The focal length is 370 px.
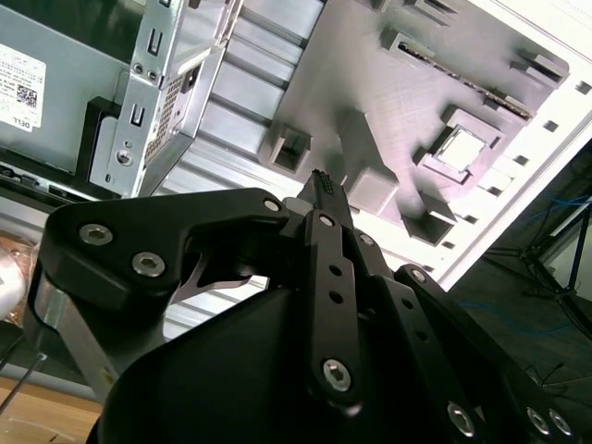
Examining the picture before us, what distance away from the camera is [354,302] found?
0.089 meters

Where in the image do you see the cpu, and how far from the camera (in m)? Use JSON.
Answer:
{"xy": [459, 148], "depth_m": 0.348}

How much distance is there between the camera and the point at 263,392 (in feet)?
0.211

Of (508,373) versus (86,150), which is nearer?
(508,373)

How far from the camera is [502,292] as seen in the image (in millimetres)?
1571

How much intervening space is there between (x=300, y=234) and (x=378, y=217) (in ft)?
1.017

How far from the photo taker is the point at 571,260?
50.81 inches

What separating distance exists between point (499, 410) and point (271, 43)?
319mm

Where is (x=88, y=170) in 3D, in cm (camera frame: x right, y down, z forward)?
(-11.6, -2.7, 20.4)

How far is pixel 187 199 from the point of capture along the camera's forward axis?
0.101 m

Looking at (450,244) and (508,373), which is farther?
(450,244)

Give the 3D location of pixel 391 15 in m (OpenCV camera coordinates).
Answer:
(0.081, -0.170, 0.303)

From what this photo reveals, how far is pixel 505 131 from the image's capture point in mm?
349

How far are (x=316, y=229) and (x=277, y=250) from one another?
14 mm

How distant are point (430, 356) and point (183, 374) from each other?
53mm

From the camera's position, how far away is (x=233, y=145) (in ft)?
1.229

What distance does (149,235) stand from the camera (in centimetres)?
8.3

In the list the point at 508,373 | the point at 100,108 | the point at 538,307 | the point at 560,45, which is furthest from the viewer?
the point at 538,307
